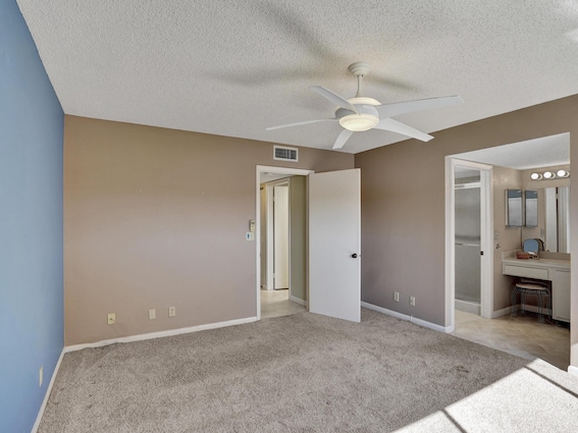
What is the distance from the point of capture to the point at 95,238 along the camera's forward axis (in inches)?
137

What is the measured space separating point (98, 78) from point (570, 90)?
12.9ft

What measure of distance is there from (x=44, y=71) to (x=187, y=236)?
2.13m

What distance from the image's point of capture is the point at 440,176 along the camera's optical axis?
4.00m

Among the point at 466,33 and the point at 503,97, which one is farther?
the point at 503,97

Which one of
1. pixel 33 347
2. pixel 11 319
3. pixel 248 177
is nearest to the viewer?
pixel 11 319

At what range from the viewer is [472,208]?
4837 mm

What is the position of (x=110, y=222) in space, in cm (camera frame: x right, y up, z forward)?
(-197, -7, 358)

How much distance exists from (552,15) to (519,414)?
8.34 feet

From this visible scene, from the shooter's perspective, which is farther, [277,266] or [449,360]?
[277,266]

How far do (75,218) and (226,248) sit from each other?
66.7 inches

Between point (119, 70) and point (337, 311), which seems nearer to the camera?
point (119, 70)

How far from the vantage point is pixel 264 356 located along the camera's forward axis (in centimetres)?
323

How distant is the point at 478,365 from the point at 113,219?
4.00 metres

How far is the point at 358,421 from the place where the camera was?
2.18 m

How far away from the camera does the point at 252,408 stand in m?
2.34

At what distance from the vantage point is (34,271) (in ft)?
7.09

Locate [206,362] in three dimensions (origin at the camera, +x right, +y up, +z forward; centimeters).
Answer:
(-79, -140, 310)

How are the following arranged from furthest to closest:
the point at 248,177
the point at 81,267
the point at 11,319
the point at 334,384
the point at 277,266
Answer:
1. the point at 277,266
2. the point at 248,177
3. the point at 81,267
4. the point at 334,384
5. the point at 11,319

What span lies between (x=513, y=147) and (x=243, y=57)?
3.03m

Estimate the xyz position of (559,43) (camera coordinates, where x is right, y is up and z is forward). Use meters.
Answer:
(1.72, 1.10, 2.04)

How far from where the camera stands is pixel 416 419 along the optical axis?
7.19 ft

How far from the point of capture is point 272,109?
3.28 meters
